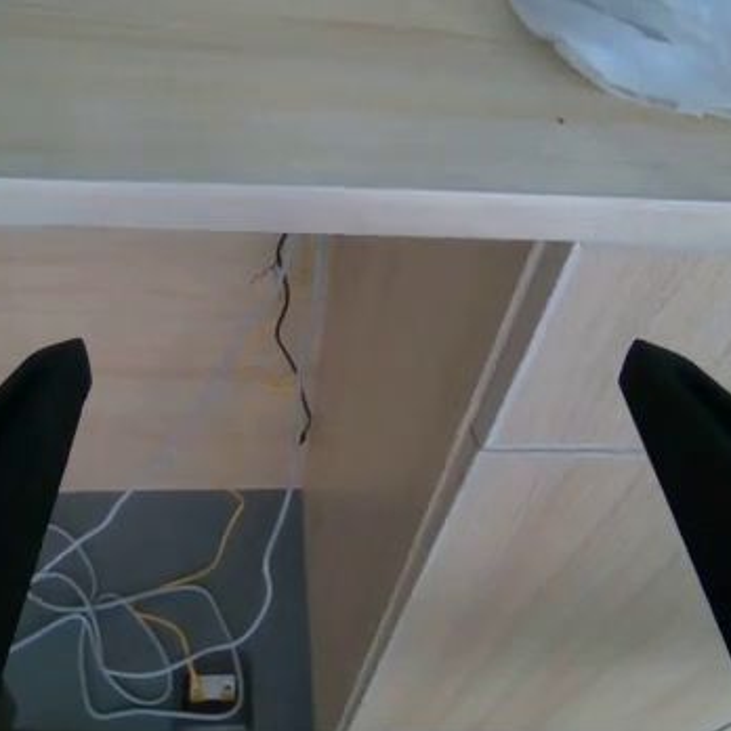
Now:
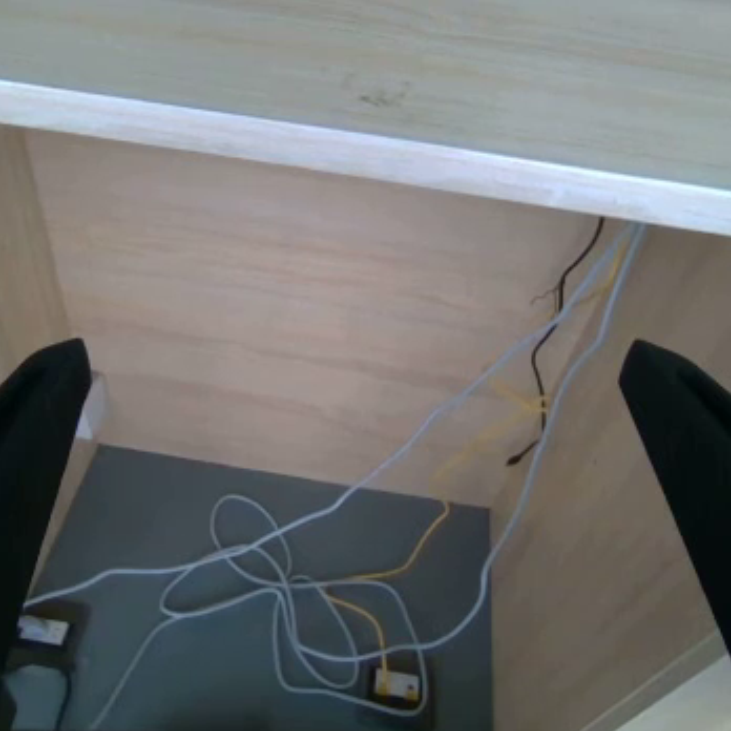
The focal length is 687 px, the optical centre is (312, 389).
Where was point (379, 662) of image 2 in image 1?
[188, 669]
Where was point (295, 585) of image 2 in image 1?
[100, 605]
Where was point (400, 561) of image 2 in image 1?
[209, 560]
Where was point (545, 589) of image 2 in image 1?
[325, 569]
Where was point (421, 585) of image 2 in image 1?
[227, 580]
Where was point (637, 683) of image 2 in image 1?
[363, 661]
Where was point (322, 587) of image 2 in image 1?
[129, 602]
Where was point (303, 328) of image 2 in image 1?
[40, 342]
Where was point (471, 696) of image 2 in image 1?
[289, 685]
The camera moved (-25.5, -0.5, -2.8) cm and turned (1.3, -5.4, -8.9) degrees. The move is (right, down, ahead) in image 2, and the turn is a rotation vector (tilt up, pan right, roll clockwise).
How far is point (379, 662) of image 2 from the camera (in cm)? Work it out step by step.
Same point in image 1: (188, 669)
Lens distortion: small
Without the rotation = (188, 669) rotated by (-1.3, 5.4, 8.9) degrees = (210, 665)
Parallax in x = 210 - 379 = -169 px
Pixels from centre = 210 - 312 = -102 px
Depth = (focal length * move right - pixels from centre * move ahead) / parallax = (687 * (-25.5) - (-102) * (-2.8)) / (-169) = (-17518.5 - 285.6) / (-169) = -17804.1 / (-169) = 105.3 cm
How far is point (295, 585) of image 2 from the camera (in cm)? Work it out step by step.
Same point in image 1: (100, 605)
Lens distortion: small
Without the rotation = (100, 605) rotated by (-1.3, 5.4, 8.9) degrees = (137, 586)
Parallax in x = 137 - 295 = -158 px
Pixels from centre = 137 - 312 = -175 px
Depth = (focal length * move right - pixels from centre * move ahead) / parallax = (687 * (-25.5) - (-175) * (-2.8)) / (-158) = (-17518.5 - 490) / (-158) = -18008.5 / (-158) = 114.0 cm
